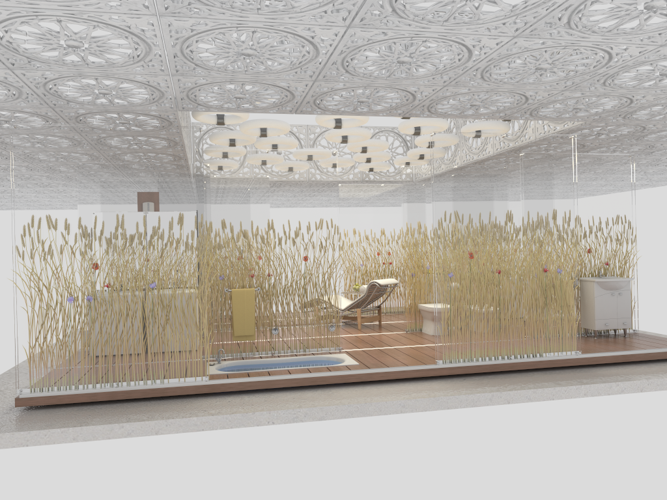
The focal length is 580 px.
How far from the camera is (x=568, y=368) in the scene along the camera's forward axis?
270 inches

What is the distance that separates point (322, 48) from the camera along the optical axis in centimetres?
423

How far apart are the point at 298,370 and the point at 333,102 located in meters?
2.89

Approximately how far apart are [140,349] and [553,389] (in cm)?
424

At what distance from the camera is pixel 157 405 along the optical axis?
567 cm

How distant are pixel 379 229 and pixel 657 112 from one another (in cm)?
575

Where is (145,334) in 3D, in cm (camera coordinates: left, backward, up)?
(188, -578, -85)

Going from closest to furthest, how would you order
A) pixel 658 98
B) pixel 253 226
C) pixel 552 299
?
pixel 658 98, pixel 552 299, pixel 253 226

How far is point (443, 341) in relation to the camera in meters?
6.45

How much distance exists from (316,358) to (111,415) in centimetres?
260

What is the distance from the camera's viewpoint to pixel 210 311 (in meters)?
7.13

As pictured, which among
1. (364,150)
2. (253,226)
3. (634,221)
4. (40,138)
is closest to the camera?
(40,138)

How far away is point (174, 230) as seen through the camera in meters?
5.84

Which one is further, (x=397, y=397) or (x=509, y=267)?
(x=509, y=267)

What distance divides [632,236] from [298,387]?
18.0 ft

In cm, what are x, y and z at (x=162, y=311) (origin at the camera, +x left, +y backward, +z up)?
(172, -581, -62)

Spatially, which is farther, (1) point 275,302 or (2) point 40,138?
(1) point 275,302

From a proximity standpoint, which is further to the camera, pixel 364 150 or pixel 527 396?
pixel 364 150

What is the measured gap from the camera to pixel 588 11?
146 inches

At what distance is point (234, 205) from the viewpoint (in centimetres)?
720

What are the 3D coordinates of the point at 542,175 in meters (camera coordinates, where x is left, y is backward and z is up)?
(-2.44, -6.72, 0.87)

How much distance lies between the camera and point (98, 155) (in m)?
5.69

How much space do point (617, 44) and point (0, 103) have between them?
542cm
